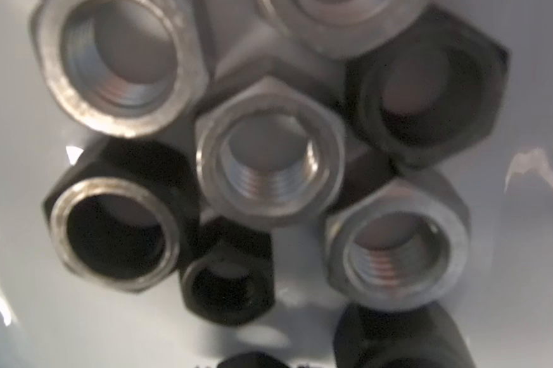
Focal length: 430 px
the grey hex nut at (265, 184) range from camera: 0.077 metres.
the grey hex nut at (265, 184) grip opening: 0.024 metres.
